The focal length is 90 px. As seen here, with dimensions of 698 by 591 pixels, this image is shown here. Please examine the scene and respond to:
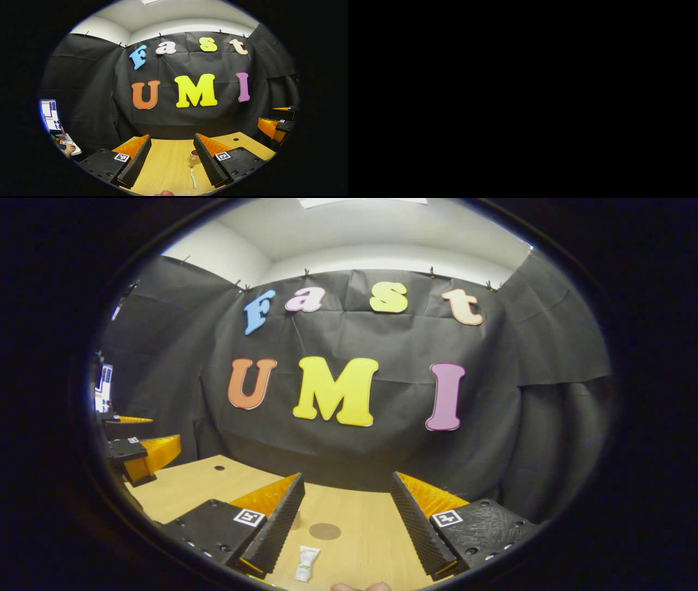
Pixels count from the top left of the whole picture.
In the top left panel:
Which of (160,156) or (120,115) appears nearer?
(160,156)

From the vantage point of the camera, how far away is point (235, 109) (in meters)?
0.70

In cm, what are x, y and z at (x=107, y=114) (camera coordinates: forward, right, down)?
(74.6, -72.8, 17.5)

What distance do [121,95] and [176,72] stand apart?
25.78 inches

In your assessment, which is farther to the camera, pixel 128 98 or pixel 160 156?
pixel 128 98

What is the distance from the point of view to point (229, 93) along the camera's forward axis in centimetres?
69.5

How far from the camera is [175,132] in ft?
2.58

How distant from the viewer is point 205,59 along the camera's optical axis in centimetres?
76.8

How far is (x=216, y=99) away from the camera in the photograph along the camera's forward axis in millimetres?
734

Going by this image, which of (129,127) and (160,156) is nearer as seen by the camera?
(160,156)

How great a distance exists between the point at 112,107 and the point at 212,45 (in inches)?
55.79

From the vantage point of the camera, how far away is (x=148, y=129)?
0.82 m

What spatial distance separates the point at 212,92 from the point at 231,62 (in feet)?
1.48

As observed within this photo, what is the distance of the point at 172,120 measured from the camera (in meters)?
0.79

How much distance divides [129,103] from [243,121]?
1.26 metres

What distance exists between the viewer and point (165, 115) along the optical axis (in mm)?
799

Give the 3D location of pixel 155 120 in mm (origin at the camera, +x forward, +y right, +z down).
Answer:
(811, -178, 226)
